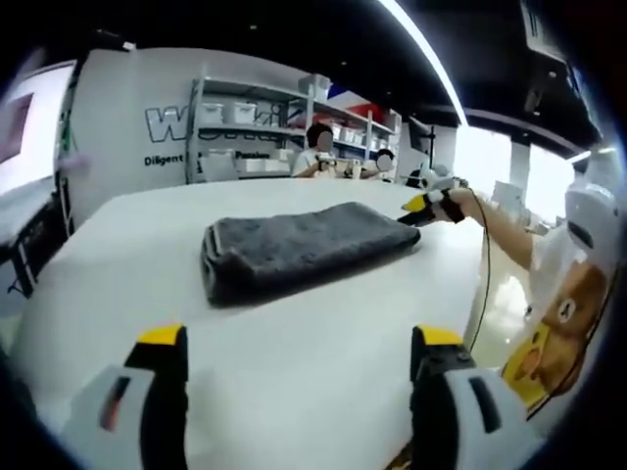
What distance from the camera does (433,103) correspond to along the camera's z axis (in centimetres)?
377.2

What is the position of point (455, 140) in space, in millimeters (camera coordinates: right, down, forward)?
(4273, -2797, 4483)

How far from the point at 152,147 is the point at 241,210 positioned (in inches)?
91.35

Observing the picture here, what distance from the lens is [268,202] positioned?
637 mm

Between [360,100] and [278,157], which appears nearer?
[278,157]

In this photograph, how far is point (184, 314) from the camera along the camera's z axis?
167 millimetres

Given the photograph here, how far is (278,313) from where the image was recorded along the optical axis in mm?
191

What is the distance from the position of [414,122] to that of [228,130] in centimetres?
232.3

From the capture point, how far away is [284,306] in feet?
0.659

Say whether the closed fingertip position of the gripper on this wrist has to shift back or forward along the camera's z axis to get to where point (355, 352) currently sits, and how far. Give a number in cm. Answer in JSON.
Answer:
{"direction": "forward", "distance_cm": 2.6}

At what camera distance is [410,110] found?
15.232ft

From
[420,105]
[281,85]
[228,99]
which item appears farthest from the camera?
[420,105]

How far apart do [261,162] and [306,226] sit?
2287 mm

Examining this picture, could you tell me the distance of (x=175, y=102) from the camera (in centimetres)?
175.0

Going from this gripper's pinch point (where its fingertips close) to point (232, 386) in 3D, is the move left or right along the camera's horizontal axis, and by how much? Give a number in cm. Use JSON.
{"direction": "left", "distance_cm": 5.2}

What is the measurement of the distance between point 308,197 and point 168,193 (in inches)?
24.10

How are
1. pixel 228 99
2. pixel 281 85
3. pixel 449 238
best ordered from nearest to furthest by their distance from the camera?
pixel 449 238 → pixel 228 99 → pixel 281 85

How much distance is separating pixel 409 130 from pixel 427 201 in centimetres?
188.1

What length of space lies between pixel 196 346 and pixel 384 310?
18.8 cm

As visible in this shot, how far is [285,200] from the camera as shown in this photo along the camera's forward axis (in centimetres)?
67.9

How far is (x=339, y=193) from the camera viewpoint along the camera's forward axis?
90.6 centimetres

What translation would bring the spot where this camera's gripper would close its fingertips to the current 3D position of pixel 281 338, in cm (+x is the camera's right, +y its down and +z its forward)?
(-2.2, 3.8, 3.7)

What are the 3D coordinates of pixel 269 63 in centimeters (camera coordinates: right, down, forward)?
(-63.7, -274.6, 238.9)

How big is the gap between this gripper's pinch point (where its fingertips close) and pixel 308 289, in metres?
0.110

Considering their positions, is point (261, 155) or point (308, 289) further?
point (261, 155)

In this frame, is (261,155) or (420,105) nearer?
(261,155)

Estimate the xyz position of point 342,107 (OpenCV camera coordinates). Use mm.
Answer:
(719, -2841, 3903)
